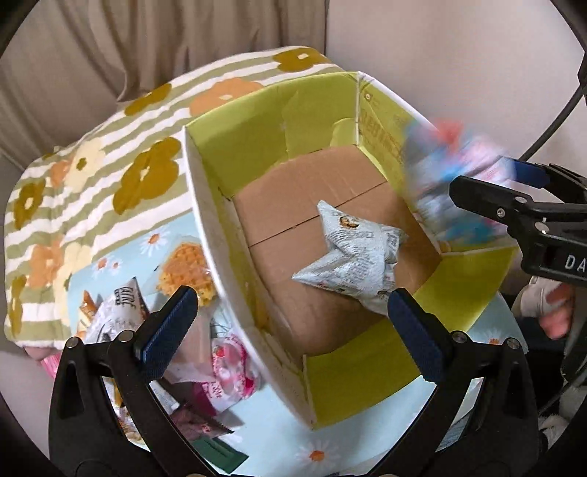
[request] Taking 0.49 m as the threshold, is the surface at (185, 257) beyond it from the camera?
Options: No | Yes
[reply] No
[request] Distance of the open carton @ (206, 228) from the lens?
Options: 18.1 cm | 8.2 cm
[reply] 18.1 cm
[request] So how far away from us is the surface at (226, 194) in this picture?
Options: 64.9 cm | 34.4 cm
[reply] 34.4 cm
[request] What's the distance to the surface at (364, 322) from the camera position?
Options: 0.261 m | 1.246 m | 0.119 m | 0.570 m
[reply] 0.261 m
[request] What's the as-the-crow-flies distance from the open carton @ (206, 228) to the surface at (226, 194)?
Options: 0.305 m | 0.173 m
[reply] 0.173 m
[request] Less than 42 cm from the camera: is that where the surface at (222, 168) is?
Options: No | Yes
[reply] Yes
